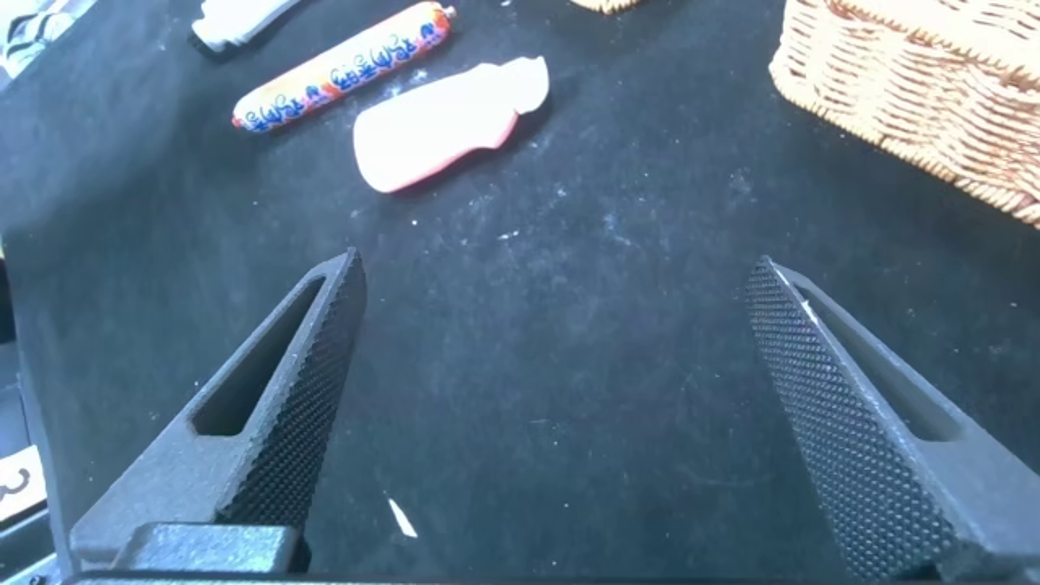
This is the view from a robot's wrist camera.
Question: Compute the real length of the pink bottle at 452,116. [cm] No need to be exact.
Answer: 12

